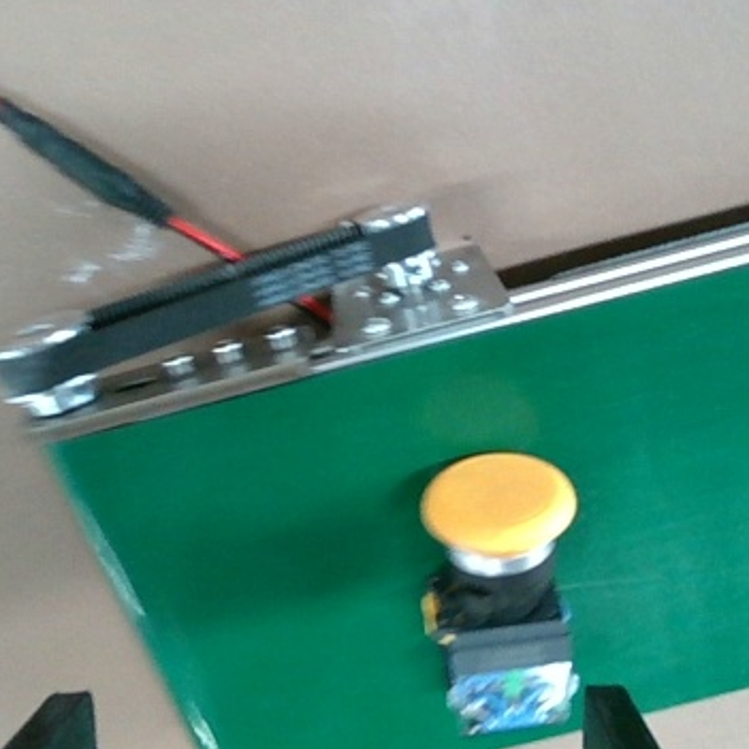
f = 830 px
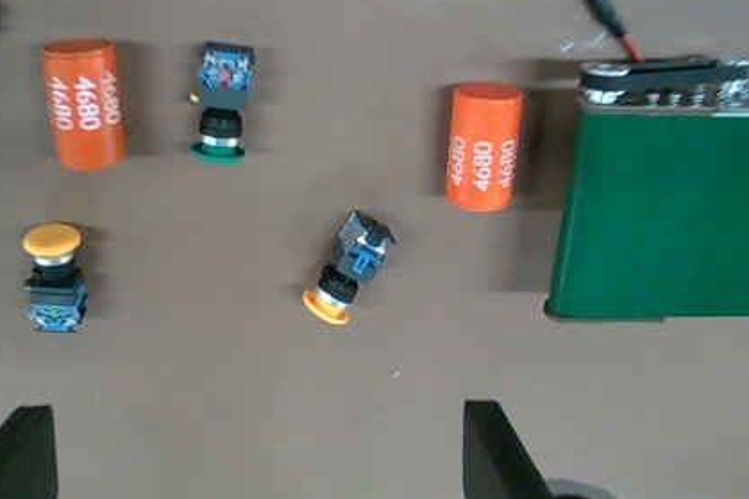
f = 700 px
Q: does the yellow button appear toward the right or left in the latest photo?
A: left
